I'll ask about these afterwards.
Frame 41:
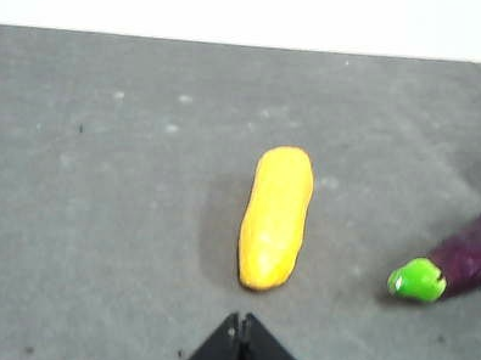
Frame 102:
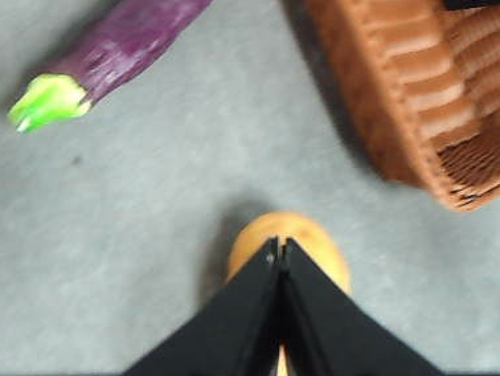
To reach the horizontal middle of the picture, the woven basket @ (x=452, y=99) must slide left.
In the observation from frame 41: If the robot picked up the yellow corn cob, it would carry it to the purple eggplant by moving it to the right in the frame.
